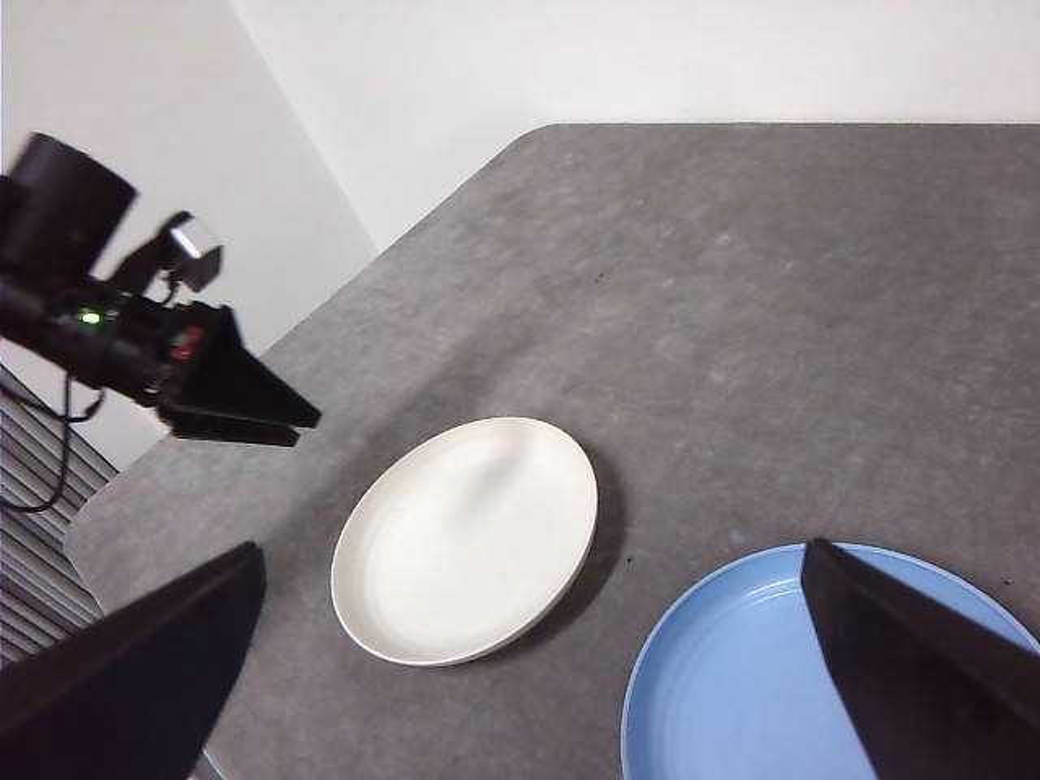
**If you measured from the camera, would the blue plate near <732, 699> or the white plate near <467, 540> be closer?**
blue plate

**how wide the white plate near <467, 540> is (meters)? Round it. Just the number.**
0.20

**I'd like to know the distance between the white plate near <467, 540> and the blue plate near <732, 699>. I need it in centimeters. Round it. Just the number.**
22

